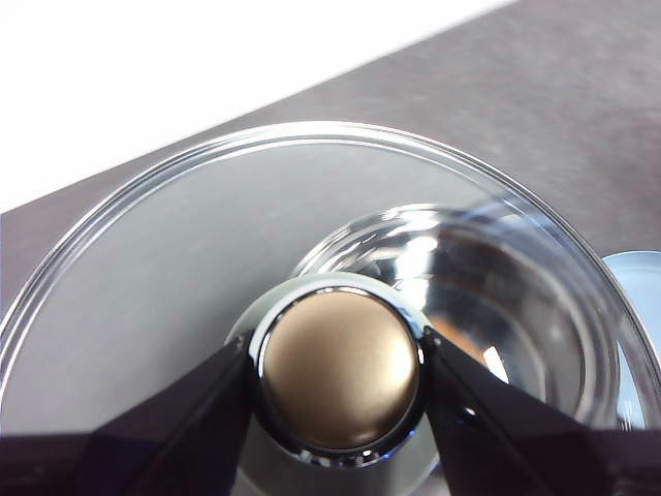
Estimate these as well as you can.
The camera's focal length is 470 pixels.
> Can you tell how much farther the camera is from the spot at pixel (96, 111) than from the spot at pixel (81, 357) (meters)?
0.450 m
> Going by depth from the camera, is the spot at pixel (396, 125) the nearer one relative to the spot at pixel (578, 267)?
No
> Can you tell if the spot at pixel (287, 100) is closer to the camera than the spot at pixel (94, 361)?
No
